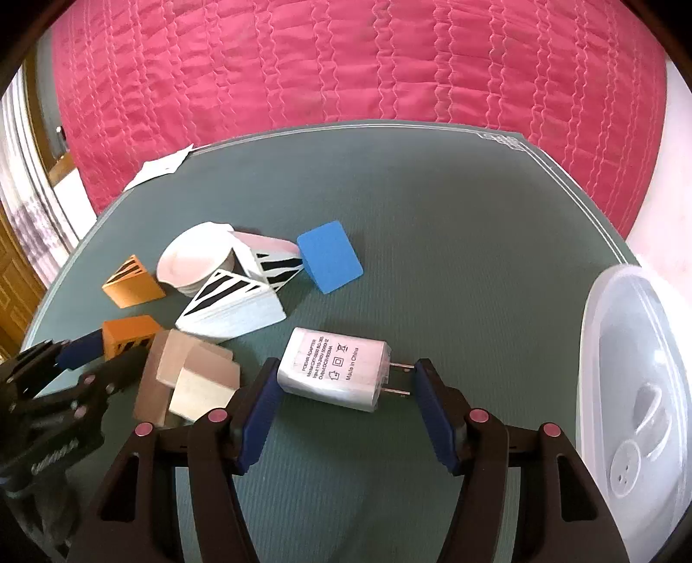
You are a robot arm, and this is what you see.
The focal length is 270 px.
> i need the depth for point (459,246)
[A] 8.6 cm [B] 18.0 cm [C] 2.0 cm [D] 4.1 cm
[B] 18.0 cm
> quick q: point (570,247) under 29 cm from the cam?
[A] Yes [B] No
[A] Yes
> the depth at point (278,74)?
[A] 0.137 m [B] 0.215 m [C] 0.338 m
[C] 0.338 m
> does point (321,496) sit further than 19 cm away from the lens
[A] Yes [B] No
[B] No
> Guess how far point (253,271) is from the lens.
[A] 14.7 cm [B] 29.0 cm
[A] 14.7 cm
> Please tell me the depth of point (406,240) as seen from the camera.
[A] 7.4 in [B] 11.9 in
[A] 7.4 in
